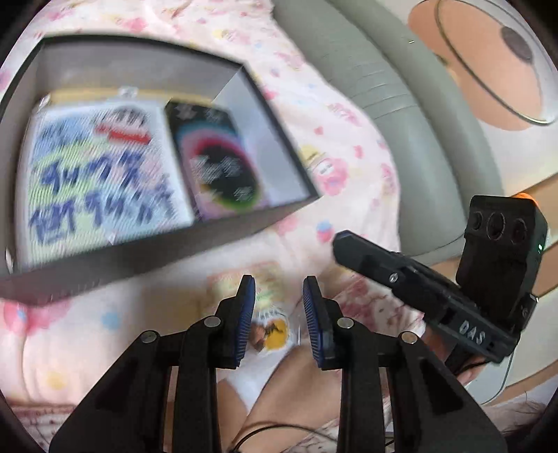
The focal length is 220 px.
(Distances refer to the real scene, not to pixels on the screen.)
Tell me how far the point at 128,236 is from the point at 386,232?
1.506ft

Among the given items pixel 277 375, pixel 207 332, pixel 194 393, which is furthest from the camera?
pixel 277 375

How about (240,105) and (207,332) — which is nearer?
(207,332)

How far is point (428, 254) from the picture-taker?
626 mm

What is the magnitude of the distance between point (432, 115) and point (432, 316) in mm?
792

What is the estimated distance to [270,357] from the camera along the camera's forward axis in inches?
9.39

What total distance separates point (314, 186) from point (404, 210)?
1.808ft

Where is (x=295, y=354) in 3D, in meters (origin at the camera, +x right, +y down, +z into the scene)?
(0.024, 0.169, 0.248)

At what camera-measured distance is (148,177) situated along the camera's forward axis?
16.4cm

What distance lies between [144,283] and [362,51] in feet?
2.977

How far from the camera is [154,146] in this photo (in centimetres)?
17.5

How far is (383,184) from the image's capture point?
1.374ft

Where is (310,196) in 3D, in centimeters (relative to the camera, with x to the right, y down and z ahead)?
(3.5, -3.3, 22.5)

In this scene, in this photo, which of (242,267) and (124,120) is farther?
(242,267)

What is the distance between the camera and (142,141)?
16.6 cm

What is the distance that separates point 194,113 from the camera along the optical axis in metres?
0.228

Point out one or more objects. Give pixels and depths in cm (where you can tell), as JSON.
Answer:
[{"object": "blurred orange card", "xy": [265, 278], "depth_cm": 26.8}, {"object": "black box", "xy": [157, 251]}, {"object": "grey padded headboard", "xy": [401, 104], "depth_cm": 54.1}, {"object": "rainbow ring", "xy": [220, 163]}]

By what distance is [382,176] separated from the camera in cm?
42.2
